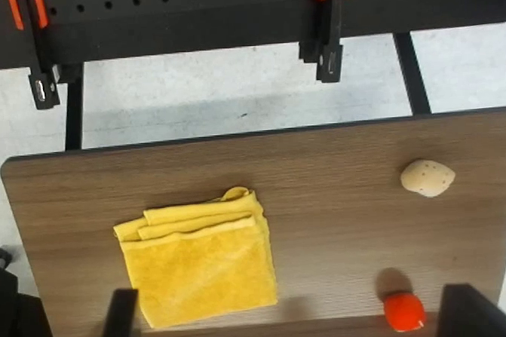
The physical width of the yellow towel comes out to 19 cm.
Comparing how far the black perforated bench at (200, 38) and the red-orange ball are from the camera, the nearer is the black perforated bench.
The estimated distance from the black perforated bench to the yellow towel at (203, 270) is 29 cm.
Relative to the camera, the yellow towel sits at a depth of 71 cm.
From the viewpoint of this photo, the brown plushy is 63 cm away.
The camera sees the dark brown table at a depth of 71 cm.
